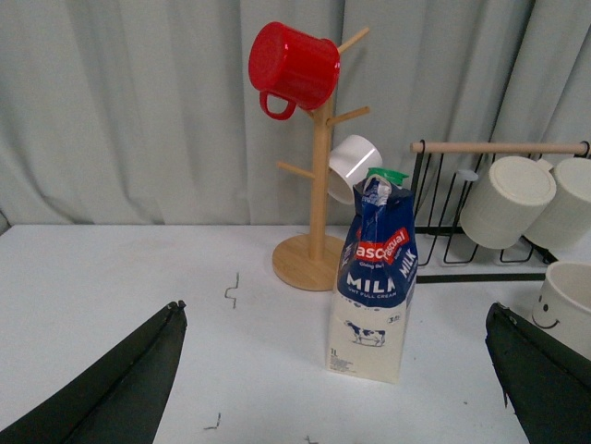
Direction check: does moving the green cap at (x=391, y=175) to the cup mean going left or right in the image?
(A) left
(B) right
A
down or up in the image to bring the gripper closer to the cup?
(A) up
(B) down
A
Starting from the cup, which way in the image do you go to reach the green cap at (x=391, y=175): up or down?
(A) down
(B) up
A
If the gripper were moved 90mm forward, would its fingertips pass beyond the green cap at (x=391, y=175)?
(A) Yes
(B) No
B
